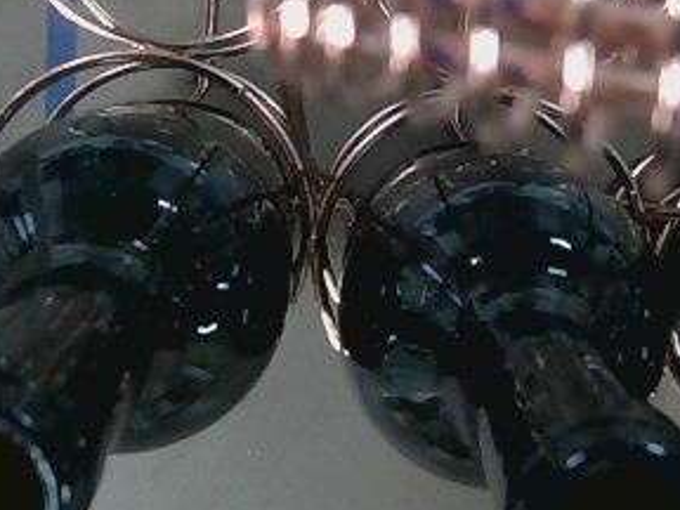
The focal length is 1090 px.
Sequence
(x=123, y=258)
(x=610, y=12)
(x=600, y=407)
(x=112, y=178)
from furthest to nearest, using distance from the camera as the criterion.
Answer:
(x=112, y=178), (x=123, y=258), (x=600, y=407), (x=610, y=12)

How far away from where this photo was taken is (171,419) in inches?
8.76

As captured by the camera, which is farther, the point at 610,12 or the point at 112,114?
the point at 112,114

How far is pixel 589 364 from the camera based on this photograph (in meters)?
0.167

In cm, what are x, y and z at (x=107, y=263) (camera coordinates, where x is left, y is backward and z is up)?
(4.0, -19.3, -0.1)

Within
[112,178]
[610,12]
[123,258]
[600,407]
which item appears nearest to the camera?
[610,12]

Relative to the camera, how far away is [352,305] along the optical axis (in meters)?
0.239

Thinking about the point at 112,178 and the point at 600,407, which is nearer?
the point at 600,407

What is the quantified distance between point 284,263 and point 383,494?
0.624 ft

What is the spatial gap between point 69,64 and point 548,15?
304 mm

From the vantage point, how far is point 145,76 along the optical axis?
0.375 meters

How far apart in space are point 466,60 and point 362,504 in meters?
0.333

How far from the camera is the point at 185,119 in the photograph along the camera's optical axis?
245 millimetres

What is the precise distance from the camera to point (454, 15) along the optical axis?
0.088 m

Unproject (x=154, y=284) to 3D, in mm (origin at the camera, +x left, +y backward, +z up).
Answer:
(33, -198, -5)

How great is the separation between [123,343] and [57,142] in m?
0.065

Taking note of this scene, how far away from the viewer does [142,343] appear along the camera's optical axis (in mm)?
190

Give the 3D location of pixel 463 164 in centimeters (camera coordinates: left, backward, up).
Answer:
(-2.8, -24.2, 2.0)

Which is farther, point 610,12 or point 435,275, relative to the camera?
point 435,275

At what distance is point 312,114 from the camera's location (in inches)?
14.95

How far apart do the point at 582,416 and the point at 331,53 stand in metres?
0.076

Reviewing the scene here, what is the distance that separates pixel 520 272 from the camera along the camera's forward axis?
211 mm

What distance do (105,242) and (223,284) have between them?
0.025m
